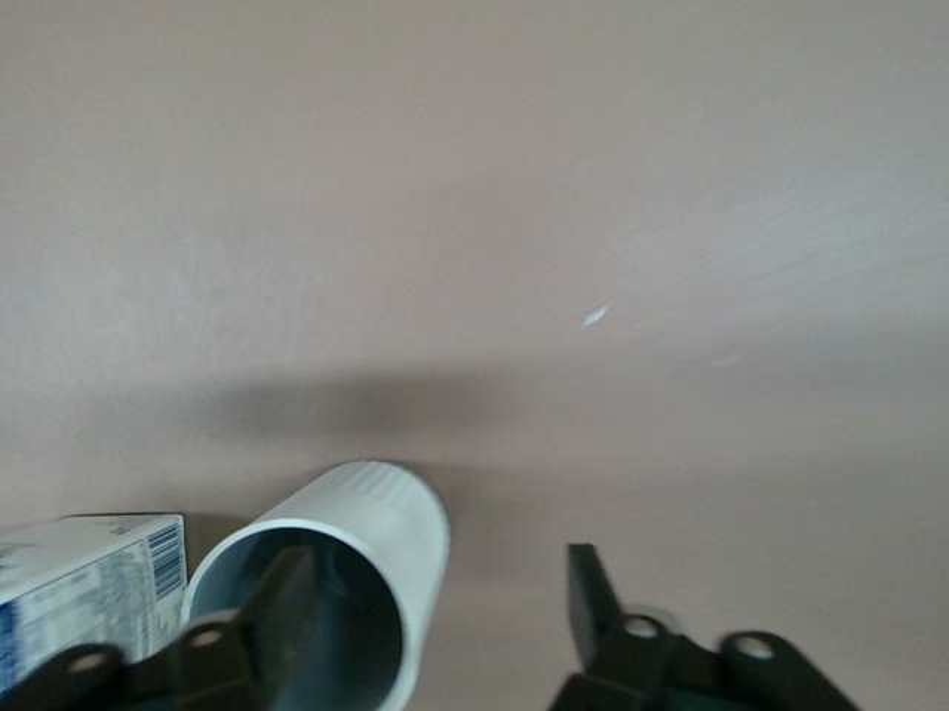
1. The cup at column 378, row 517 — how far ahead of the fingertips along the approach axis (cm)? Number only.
5.0
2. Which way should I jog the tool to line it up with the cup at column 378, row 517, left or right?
left
